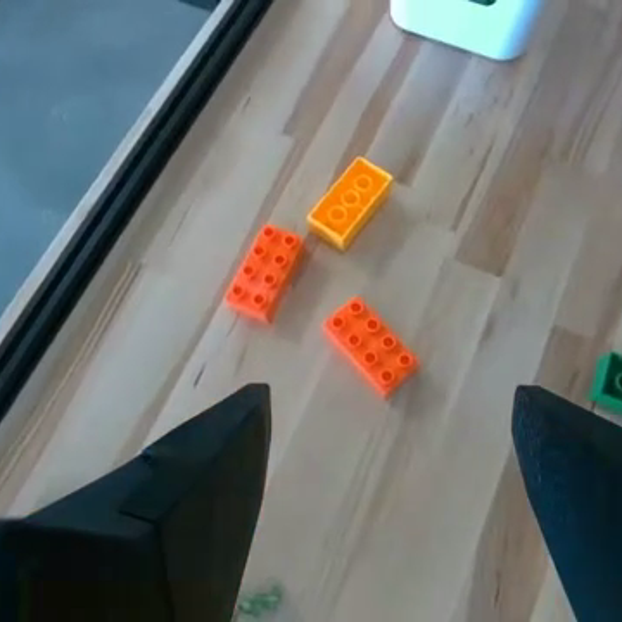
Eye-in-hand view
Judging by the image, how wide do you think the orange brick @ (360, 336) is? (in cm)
3.3
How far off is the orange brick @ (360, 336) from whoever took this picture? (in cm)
37.3
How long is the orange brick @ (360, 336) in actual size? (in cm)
6.5
